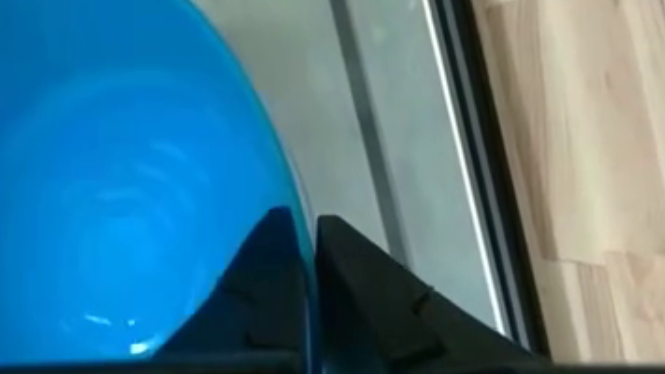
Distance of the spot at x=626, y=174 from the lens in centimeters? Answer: 37.0 centimeters
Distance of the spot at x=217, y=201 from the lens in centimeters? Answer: 13.2 centimeters
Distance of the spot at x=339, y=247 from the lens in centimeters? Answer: 9.2 centimeters
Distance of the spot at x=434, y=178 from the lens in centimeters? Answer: 169.1 centimeters
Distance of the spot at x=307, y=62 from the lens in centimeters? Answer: 200.1 centimeters
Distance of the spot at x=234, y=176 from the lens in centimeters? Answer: 12.7 centimeters
